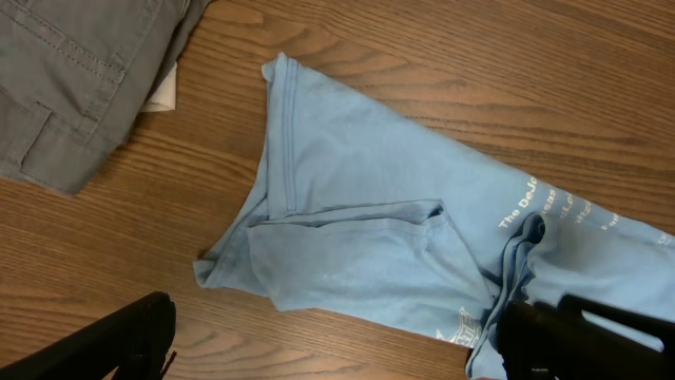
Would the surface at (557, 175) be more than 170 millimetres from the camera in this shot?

yes

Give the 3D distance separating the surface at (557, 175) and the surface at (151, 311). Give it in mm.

approximately 351 millimetres

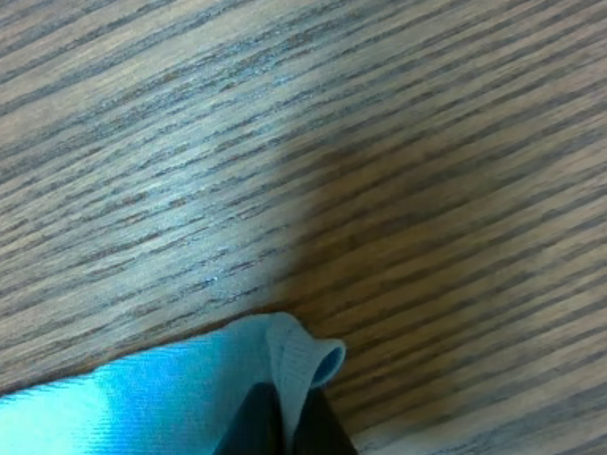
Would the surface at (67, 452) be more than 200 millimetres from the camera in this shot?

no

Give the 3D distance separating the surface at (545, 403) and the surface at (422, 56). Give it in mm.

approximately 68 millimetres

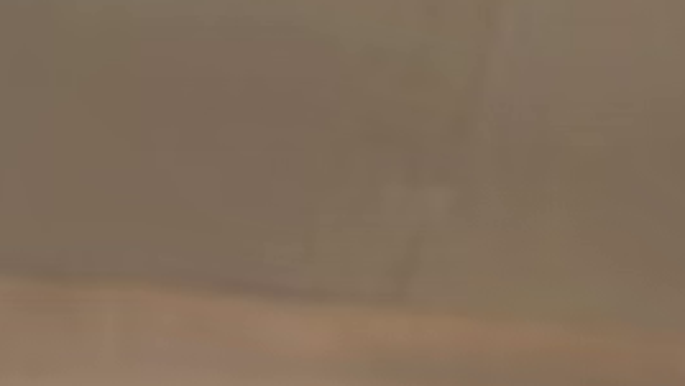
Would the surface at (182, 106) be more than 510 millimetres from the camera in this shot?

yes

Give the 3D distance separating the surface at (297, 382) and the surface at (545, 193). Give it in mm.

approximately 313 millimetres

